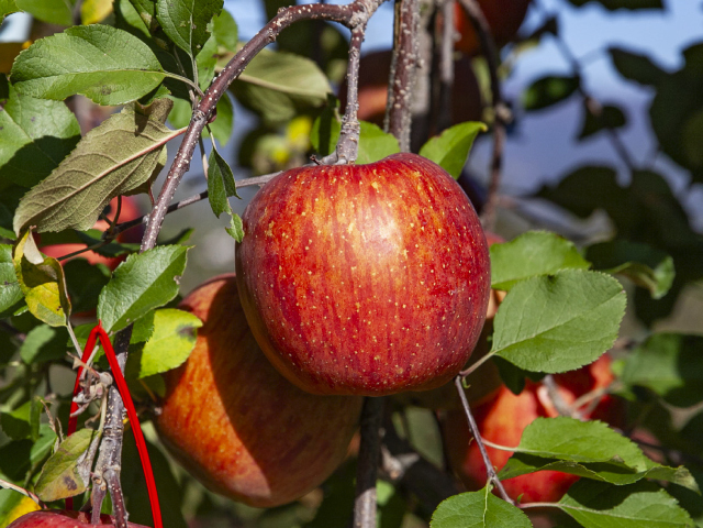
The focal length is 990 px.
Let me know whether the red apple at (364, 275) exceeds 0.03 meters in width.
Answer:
yes
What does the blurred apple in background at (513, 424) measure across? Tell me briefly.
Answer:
It's about 0.082 meters across.
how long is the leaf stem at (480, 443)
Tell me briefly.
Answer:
0.046 meters end to end.
